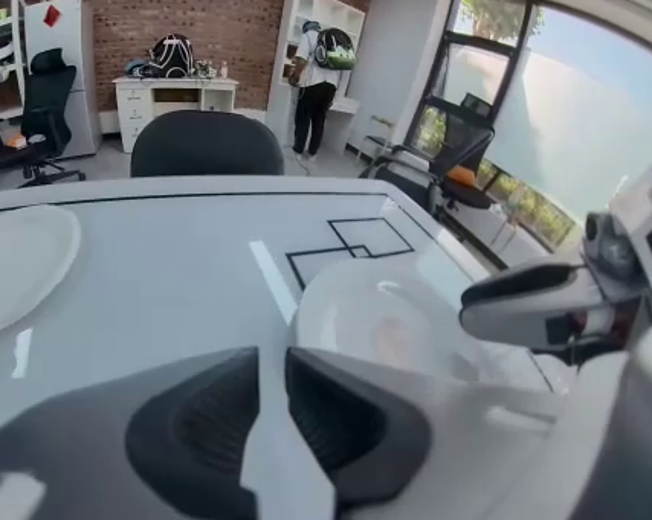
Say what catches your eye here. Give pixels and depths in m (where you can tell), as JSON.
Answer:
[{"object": "black office chair", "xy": [205, 142], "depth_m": 0.506}, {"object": "small plate", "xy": [8, 270]}]

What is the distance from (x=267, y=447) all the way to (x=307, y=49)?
2544 mm

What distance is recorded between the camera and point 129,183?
20.5cm

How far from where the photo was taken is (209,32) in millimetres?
1523

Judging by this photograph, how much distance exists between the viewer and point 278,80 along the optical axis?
2125mm

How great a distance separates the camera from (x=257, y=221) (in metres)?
0.233

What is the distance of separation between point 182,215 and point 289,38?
2866mm

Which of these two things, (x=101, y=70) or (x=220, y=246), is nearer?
(x=220, y=246)

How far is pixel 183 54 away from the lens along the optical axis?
4.143 feet

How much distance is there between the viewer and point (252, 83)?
2.190 metres

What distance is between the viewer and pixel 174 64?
128.8 centimetres

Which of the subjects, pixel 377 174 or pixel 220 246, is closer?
pixel 220 246

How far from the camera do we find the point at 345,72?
2.521 m

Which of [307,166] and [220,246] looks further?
[307,166]

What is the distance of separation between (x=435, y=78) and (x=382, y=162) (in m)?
2.227

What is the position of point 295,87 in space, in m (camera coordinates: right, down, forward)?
(-0.235, -1.763, 1.968)

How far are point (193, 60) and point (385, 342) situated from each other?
2491 millimetres

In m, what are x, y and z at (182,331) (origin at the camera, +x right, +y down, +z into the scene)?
(-0.093, 0.051, 0.131)
